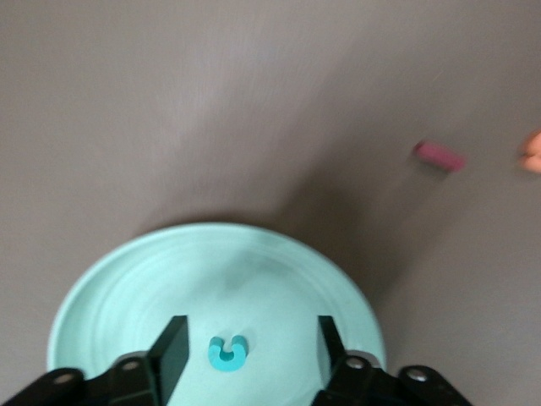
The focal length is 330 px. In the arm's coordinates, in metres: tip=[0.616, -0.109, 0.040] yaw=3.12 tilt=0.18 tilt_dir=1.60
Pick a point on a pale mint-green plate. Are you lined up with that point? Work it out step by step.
Pale mint-green plate: pixel (250, 282)
Going straight down, the gripper lands at: (255, 293)
Gap right in the image ≈ -0.003 m
Gap up in the image ≈ 0.007 m
Image right, in the arm's axes = (cos(yaw), sin(yaw)) = (cos(3.12), sin(3.12)) = (-1.000, 0.022)
Image up, in the arm's axes = (-sin(yaw), cos(yaw)) = (-0.022, -1.000)
Move = gap right · image right + gap up · image up = -0.003 · (-1.000, 0.022) + 0.007 · (-0.022, -1.000) = (0.003, -0.007) m
New position = tip + move = (0.616, -0.109) + (0.003, -0.007) = (0.619, -0.116) m
Length of the move = √(0.003² + (-0.007)²) = 0.008 m
Lined up (within 0.02 m)? 0.008 < 0.02, so yes
